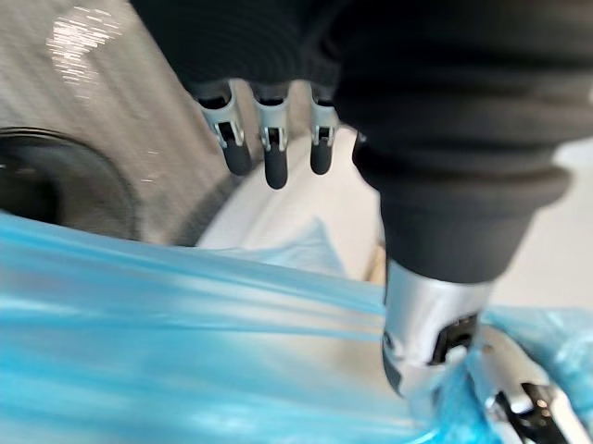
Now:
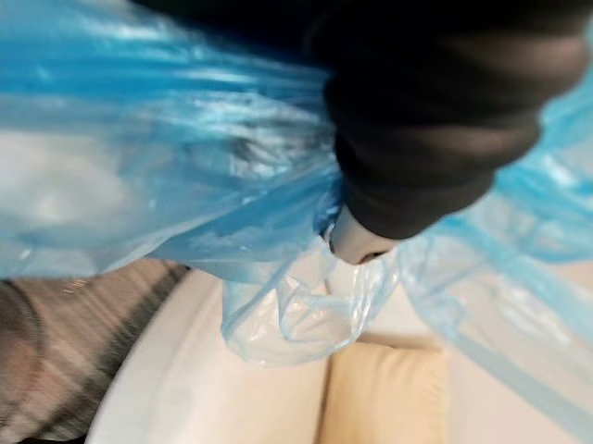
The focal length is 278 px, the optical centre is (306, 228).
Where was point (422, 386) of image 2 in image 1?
hidden
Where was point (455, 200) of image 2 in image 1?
on the gripper
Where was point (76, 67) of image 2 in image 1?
out of view
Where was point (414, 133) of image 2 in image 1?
on the gripper
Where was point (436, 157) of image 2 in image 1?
on the gripper
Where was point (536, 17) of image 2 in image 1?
on the gripper
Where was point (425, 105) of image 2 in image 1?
on the gripper
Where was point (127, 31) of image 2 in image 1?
out of view
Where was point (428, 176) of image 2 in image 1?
on the gripper
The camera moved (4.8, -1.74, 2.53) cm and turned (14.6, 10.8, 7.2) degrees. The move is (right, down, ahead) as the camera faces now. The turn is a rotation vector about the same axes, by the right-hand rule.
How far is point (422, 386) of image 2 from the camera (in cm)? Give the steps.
In image 1: hidden, so can't triangulate
Depth ≈ 72.0 cm
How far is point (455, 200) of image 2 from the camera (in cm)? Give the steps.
In image 1: it moves with the camera, so can't triangulate
Depth ≈ 7.0 cm
